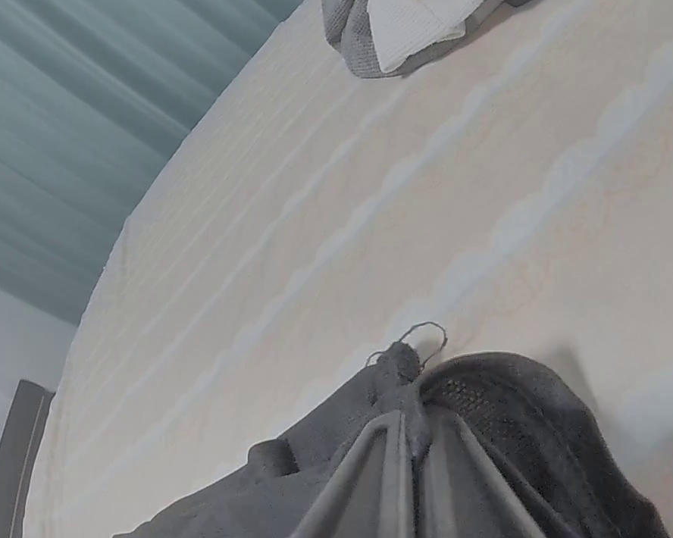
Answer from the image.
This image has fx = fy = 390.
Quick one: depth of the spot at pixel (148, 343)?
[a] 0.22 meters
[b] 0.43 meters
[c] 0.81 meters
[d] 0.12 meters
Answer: b
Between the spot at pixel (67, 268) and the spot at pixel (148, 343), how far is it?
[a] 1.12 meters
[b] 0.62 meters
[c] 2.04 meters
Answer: c
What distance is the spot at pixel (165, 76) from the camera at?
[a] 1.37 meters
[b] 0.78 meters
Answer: a
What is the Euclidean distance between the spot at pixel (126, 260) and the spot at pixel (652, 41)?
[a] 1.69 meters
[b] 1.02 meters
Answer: b
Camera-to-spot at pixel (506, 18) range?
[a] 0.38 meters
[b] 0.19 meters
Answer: b
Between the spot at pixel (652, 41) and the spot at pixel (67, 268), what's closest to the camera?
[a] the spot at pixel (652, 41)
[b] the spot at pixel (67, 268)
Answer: a
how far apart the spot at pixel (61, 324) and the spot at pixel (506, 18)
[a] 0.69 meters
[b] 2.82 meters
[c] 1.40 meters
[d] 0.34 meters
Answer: b
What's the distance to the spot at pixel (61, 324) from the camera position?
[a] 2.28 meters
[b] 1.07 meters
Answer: a
